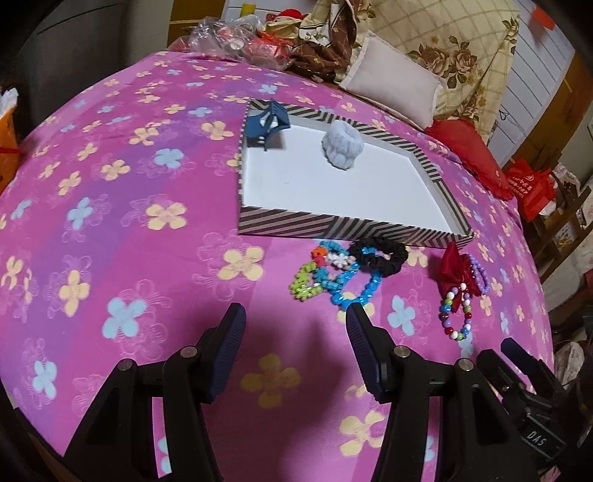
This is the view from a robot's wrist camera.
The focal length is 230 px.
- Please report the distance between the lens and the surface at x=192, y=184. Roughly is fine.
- 8 inches
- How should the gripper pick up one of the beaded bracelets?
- Pinch it gently and lift slowly so the string doesn't snap or snag on anything nearby.
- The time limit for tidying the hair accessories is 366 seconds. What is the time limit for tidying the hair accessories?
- 366 seconds
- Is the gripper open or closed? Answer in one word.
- Open
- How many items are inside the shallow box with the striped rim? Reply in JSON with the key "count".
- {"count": 2}
